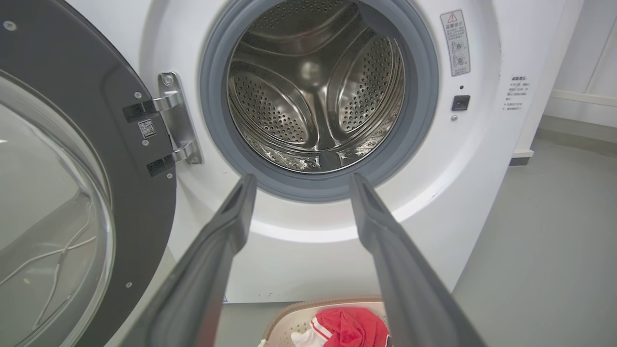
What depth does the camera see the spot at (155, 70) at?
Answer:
About 0.313 m.
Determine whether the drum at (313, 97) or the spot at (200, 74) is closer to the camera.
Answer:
That's the spot at (200, 74).
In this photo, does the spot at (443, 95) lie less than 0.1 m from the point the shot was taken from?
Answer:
no
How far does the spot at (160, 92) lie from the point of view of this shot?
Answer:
Maybe 0.325 m.
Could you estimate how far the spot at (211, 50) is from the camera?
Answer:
The camera is 0.305 m from the spot at (211, 50).
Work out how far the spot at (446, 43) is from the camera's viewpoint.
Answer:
Looks like 0.299 m.
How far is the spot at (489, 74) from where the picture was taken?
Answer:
Estimated at 0.310 m.
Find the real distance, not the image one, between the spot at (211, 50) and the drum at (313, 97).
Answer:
approx 0.447 m
